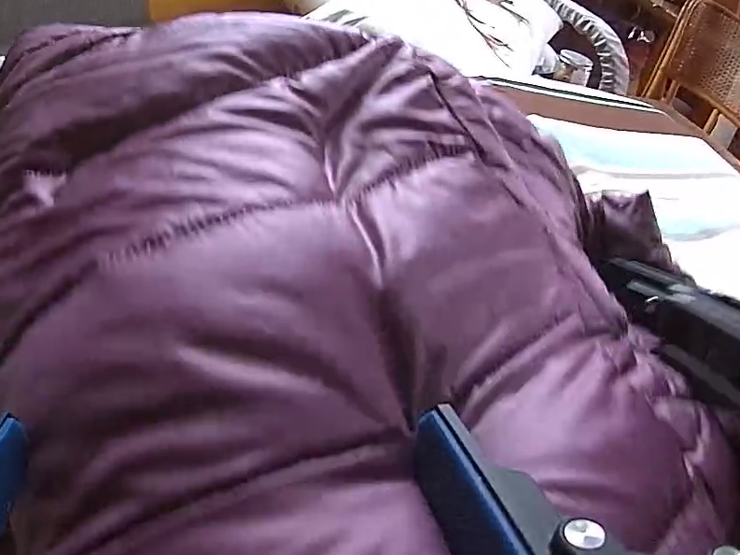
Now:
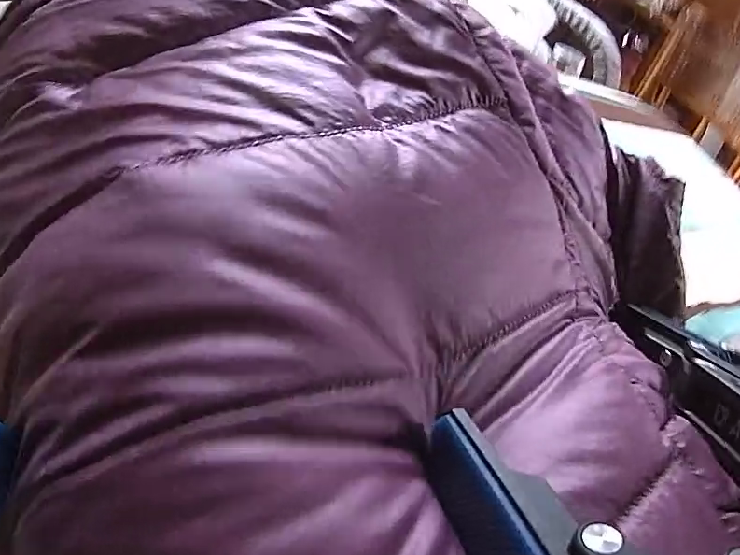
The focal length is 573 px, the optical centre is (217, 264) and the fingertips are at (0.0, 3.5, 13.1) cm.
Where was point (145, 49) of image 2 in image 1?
[120, 131]
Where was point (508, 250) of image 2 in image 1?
[492, 295]
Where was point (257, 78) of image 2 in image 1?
[225, 155]
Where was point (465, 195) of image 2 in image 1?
[439, 248]
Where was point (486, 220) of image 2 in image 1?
[465, 269]
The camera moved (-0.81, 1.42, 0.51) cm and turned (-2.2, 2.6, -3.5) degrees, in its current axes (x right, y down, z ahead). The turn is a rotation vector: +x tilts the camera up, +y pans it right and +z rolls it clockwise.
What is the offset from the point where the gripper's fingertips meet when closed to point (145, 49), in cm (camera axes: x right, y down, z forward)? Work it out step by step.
Same point in image 1: (120, 131)
Lens distortion: too large to triangulate
Depth ~ 16.1 cm
Right of the camera ~ -2.2 cm
Down from the camera ~ -6.4 cm
From the fingertips = (right, down, depth) - fingertips = (-2.2, -6.4, 16.1) - (0.0, 3.5, 13.1) = (-2.2, -9.9, 3.0) cm
Would closing now pinch that exact spot? no
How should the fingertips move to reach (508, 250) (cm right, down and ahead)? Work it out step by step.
Same point in image 1: (492, 295)
Lens distortion: too large to triangulate
Depth ~ 14.4 cm
Right of the camera ~ 8.0 cm
Down from the camera ~ -0.4 cm
From the fingertips = (right, down, depth) - fingertips = (8.0, -0.4, 14.4) - (0.0, 3.5, 13.1) = (8.0, -3.9, 1.3) cm
Would closing now pinch that exact spot? no
